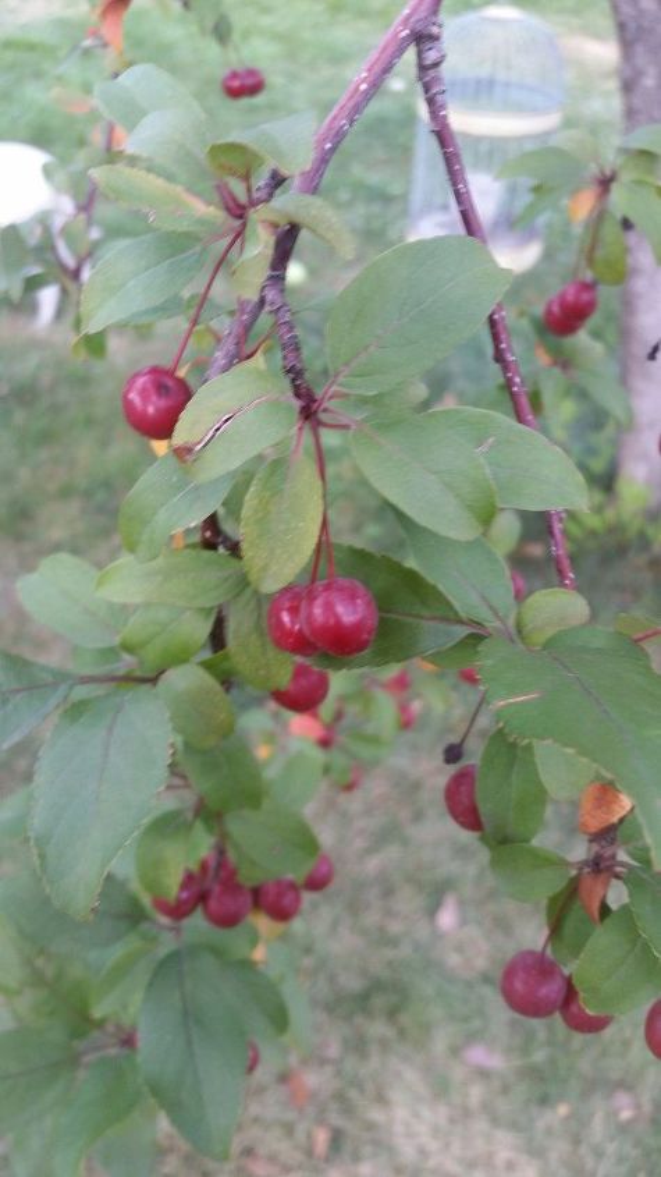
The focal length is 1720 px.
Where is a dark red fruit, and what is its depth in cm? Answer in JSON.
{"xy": [340, 616], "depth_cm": 35.9}
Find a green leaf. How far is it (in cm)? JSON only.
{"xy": [95, 789], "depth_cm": 36.6}
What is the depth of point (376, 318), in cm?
35.4
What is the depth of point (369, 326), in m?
0.355
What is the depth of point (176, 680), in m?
0.424
